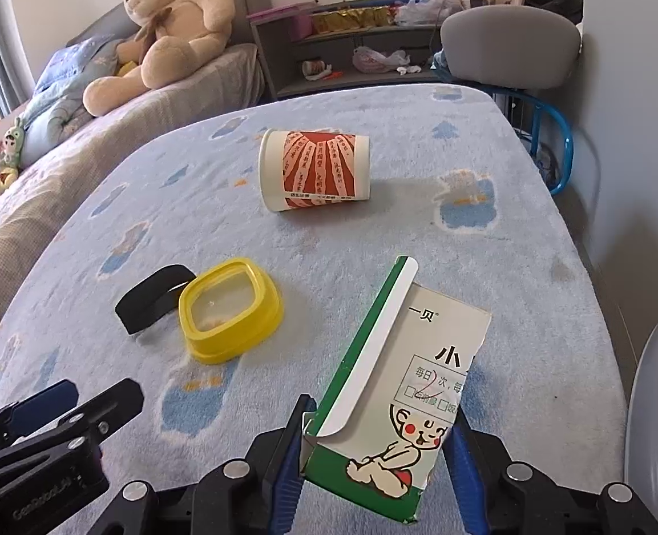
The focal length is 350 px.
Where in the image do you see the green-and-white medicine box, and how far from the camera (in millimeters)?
(398, 390), 99 millimeters

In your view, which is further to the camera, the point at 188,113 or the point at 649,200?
the point at 188,113

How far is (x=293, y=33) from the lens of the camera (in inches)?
50.55

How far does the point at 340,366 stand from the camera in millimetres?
105

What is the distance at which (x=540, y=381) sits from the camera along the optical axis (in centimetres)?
14.3

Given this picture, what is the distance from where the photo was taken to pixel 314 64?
129.2 centimetres

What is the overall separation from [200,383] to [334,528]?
0.373 ft

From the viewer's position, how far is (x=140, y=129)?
2.643 ft

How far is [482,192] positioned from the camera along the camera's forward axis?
10.27 inches

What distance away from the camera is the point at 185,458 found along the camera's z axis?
0.516 feet

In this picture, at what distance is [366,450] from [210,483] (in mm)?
44

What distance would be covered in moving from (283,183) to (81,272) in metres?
0.28

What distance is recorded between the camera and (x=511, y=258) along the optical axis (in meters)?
0.20

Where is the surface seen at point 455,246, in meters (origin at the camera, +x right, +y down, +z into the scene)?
(0.083, -0.015, 0.222)

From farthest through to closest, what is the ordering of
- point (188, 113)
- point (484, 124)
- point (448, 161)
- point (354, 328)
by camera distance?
point (188, 113)
point (484, 124)
point (448, 161)
point (354, 328)

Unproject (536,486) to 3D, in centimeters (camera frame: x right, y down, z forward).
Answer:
(4.5, 4.8, 5.7)

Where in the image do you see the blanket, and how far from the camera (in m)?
(434, 276), 0.207 m

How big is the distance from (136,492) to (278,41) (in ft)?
4.85

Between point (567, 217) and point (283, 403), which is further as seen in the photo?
point (567, 217)
